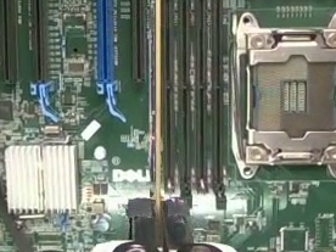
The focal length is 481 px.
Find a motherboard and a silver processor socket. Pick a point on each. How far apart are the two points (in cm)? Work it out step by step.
Motherboard: pixel (66, 50), depth ≈ 30.3 cm
Silver processor socket: pixel (294, 90), depth ≈ 29.4 cm
Offset in the image plane ≈ 14.3 cm
Depth offset = 30.3 − 29.4 = 0.9 cm
Distance = √(offset in the image plane² + depth offset²) = √(14.3² + 0.9²) = 14.3 cm
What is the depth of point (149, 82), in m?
0.301
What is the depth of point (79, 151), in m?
0.306
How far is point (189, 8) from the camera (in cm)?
29.5
